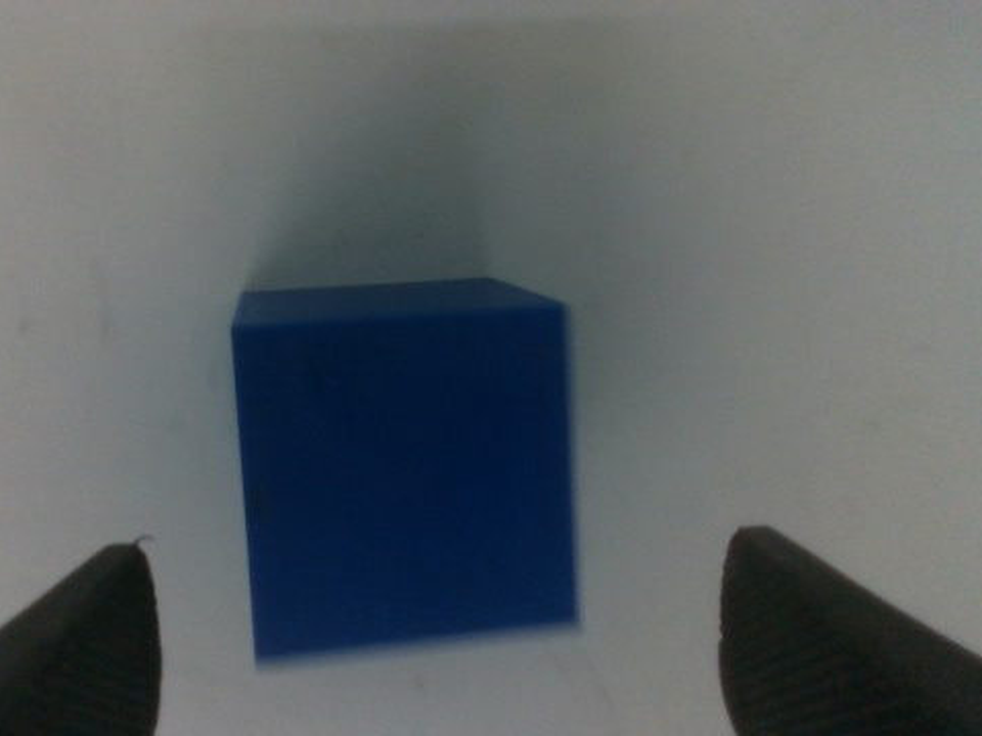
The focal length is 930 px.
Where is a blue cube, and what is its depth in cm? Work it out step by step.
Position in the image: (408, 471)
Edge pixels: (243, 479), (571, 455)
Span in the image = √((571 - 243)² + (479 - 455)²) = 329 px
Physical span ≈ 5.2 cm
Depth = focal length × physical span / span in the image = 930 × 5.2 / 329 = 14.7 cm
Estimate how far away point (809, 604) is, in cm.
9.5
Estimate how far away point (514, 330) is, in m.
0.141
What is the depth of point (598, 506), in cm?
19.9
